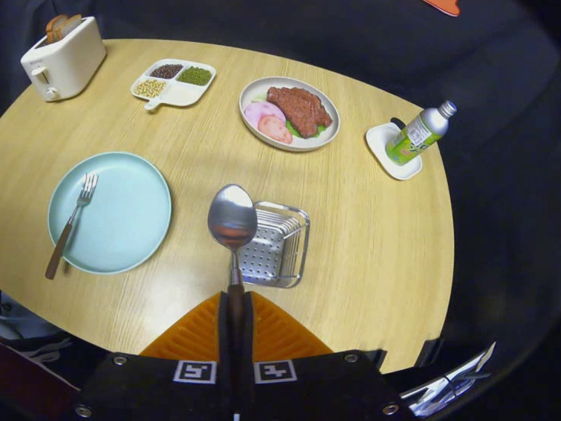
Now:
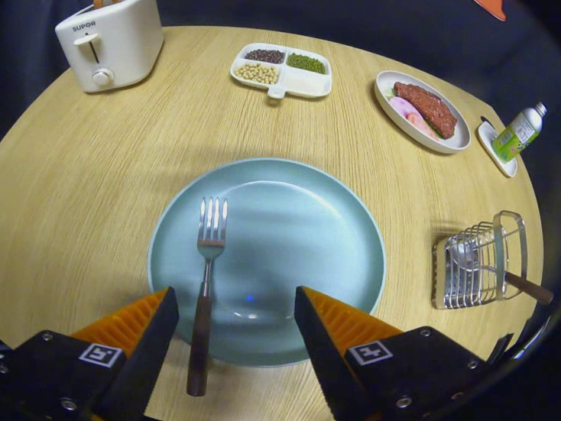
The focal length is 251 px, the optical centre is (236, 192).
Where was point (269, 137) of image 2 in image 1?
[137, 138]
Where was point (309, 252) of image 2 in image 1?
[131, 211]
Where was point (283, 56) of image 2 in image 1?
[180, 70]
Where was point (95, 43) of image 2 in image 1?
[45, 72]
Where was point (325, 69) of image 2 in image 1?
[207, 81]
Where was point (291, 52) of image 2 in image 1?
[190, 65]
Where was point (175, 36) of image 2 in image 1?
[118, 50]
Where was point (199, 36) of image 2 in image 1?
[134, 49]
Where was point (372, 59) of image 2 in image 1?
[276, 65]
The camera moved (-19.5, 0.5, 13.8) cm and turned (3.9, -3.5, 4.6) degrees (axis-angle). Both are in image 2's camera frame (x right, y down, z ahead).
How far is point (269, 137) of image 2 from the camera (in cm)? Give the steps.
In image 1: (137, 138)
Lens distortion: too large to triangulate
Estimated depth ≈ 28.6 cm
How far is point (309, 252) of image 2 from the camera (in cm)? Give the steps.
In image 1: (131, 211)
Lens distortion: too large to triangulate
Estimated depth ≈ 21.1 cm
